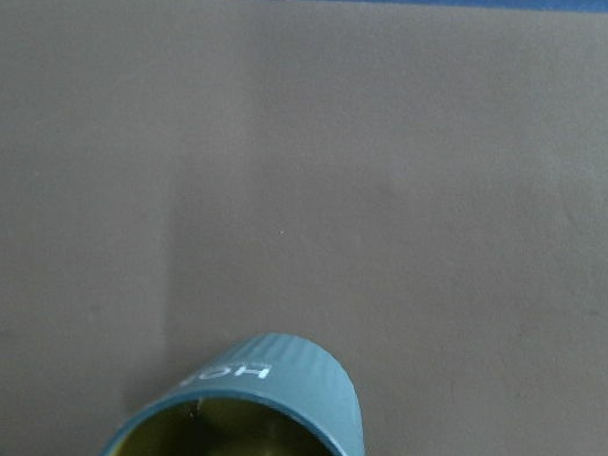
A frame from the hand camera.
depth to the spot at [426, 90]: 244 mm
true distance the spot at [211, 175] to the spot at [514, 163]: 138 mm
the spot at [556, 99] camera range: 239 mm
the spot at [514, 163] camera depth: 240 mm
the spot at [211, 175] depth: 252 mm
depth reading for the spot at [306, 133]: 248 mm
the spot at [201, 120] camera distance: 252 mm
